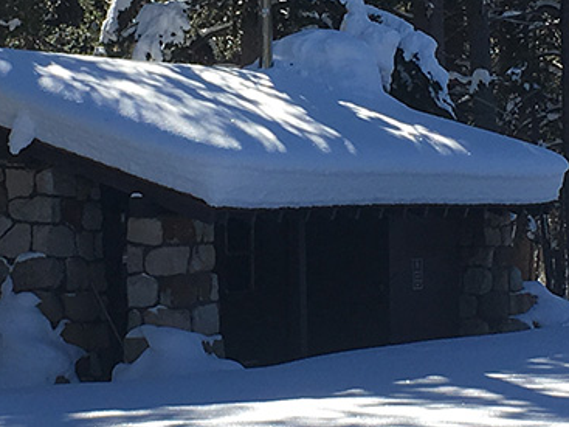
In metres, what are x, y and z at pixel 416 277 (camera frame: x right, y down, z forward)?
(1.54, 0.74, 16.48)

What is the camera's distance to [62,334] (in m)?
12.6

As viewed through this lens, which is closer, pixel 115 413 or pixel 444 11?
pixel 115 413

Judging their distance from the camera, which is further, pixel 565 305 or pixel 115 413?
pixel 565 305

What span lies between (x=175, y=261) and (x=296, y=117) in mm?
2930

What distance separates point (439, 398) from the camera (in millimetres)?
9540

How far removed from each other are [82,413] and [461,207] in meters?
7.43

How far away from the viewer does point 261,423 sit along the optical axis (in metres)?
8.17

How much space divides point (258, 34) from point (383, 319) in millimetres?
6723

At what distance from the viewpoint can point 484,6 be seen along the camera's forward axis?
84.8 ft

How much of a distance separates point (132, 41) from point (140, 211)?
1090 centimetres

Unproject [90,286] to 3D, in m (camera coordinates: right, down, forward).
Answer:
(-1.82, 0.68, 13.04)

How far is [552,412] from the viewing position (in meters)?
8.72

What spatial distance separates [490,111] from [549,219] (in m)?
17.1

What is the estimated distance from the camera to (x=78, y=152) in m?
12.2

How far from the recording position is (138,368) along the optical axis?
12060mm

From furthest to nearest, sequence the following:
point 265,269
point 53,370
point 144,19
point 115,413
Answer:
1. point 144,19
2. point 265,269
3. point 53,370
4. point 115,413

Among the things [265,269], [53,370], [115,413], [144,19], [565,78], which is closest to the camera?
[115,413]

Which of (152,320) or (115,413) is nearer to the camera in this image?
(115,413)

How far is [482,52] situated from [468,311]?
9505mm

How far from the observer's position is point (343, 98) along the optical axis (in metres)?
17.6

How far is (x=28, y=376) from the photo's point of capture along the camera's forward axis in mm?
11987

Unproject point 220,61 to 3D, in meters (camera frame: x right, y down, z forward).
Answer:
(-1.26, -3.01, 27.38)
